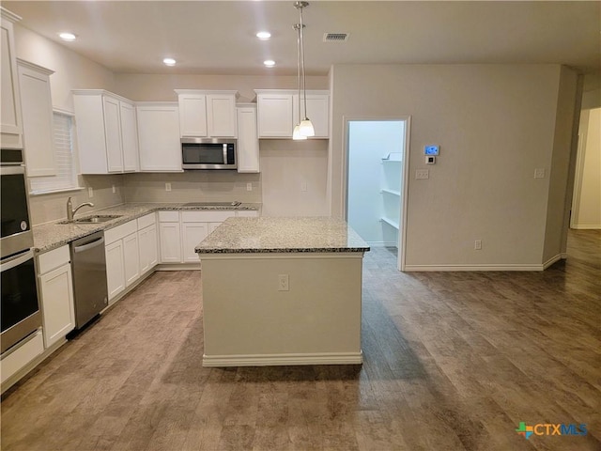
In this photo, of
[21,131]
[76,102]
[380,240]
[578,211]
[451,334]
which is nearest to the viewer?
[21,131]

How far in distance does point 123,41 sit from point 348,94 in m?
2.59

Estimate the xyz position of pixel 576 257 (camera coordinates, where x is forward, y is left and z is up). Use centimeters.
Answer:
(580, -427, -50)

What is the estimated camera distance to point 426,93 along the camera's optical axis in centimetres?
475

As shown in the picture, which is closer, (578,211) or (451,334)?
(451,334)

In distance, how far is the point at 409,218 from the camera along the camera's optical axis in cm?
498

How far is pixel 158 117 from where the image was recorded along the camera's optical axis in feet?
16.6

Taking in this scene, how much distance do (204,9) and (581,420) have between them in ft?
12.5

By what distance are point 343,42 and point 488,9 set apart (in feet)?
4.38

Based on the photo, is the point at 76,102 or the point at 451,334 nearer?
the point at 451,334

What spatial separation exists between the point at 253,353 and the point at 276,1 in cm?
263

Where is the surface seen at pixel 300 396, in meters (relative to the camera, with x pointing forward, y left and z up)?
(2.40, 0.00, -1.10)

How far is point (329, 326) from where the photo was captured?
9.09 feet

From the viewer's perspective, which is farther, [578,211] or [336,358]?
[578,211]

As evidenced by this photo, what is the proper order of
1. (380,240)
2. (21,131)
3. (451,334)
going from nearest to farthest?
(21,131) → (451,334) → (380,240)

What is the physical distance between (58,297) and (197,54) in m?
2.91

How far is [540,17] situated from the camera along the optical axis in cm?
315

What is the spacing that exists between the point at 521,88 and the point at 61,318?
221 inches

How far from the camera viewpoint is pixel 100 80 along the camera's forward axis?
482cm

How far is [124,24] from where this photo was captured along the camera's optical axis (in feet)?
10.9

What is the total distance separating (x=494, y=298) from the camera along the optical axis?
162 inches

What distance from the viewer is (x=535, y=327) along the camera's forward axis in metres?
3.39

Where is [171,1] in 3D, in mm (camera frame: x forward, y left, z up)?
(2846, 982, 1702)
